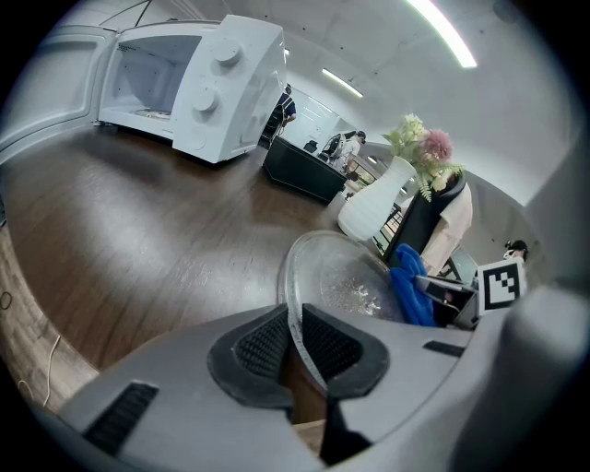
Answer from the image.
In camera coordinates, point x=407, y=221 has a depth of 32.9 cm.
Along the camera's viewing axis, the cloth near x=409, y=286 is 19.7 cm out.
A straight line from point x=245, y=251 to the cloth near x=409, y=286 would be 27.2 cm long.
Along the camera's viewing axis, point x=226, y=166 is 25.7 cm out.
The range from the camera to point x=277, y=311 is 9.4 cm.
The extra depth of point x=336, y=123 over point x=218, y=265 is 382.1 cm.
